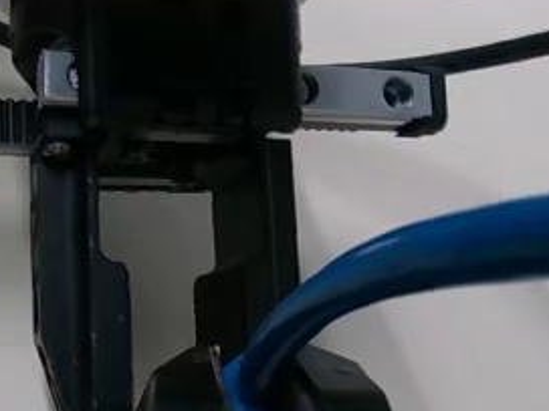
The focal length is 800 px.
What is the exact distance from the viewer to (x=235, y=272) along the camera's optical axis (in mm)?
150

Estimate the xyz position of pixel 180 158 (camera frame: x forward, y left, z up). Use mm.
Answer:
(143, 17, 8)

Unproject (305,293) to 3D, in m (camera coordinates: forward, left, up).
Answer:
(0.076, -0.003, -0.008)

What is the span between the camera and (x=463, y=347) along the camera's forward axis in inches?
8.19

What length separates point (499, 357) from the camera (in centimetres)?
21.0

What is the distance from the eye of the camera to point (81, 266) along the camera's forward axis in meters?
0.132

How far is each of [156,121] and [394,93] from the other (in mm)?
52

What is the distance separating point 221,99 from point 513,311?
4.93 inches

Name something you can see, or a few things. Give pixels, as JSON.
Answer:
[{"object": "blue cable", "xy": [497, 226]}]

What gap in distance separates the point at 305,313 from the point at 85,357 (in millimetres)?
65

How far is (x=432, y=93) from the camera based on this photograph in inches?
6.30

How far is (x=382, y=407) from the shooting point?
0.250 ft

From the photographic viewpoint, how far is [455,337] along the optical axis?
20.9 centimetres

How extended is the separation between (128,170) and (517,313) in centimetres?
12.6

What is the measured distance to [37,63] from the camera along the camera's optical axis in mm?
134

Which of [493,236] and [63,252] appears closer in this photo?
[493,236]
